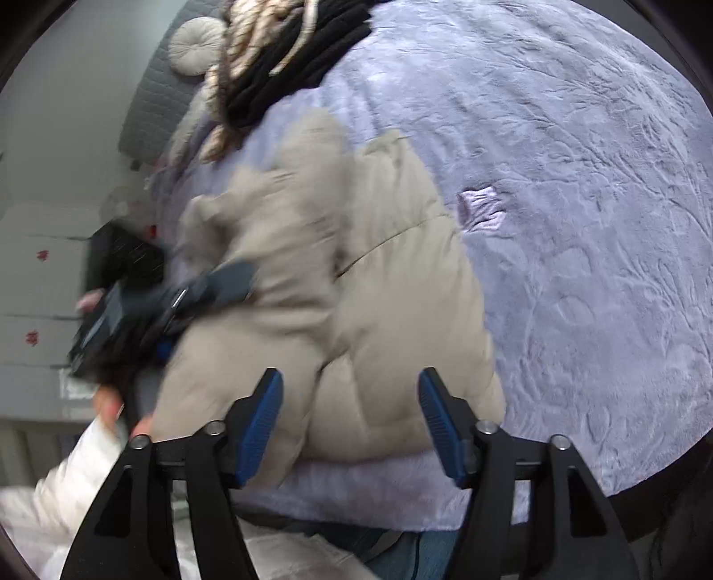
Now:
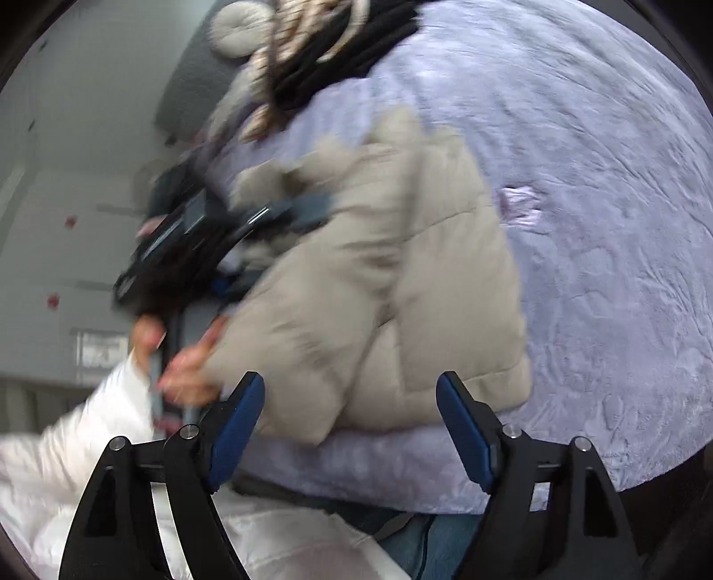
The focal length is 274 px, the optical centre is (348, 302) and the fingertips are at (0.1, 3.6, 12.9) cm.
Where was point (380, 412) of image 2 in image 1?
[347, 444]
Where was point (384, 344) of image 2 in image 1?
[340, 379]
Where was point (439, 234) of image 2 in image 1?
[384, 255]
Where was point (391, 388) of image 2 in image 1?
[354, 422]
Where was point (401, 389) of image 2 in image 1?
[364, 423]
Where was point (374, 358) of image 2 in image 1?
[327, 395]
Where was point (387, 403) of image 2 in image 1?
[353, 437]
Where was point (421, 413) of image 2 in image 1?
[390, 445]
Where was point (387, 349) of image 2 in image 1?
[344, 384]
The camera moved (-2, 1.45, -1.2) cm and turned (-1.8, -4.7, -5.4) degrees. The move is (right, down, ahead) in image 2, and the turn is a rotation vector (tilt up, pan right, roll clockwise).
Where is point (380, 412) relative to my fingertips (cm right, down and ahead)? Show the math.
Same point in image 1: (347, 444)
Lens distortion: too large to triangulate
Estimated depth ≈ 20.2 cm
Right of the camera ≈ 2.5 cm
Down from the camera ≈ 8.6 cm
Offset = (right, down, depth) - fingertips = (2.5, 8.6, 20.2) - (0.1, 3.6, 12.9) = (2.4, 5.0, 7.3) cm
If I closed now, would that point be between the fingertips? no
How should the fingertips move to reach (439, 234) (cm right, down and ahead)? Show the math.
Same point in image 1: (384, 255)
Lens distortion: too large to triangulate
Estimated depth ≈ 19.9 cm
Right of the camera ≈ 7.0 cm
Down from the camera ≈ -5.3 cm
Offset = (right, down, depth) - fingertips = (7.0, -5.3, 19.9) - (0.1, 3.6, 12.9) = (6.9, -8.9, 7.0) cm
If I closed now, would that point be between the fingertips? no
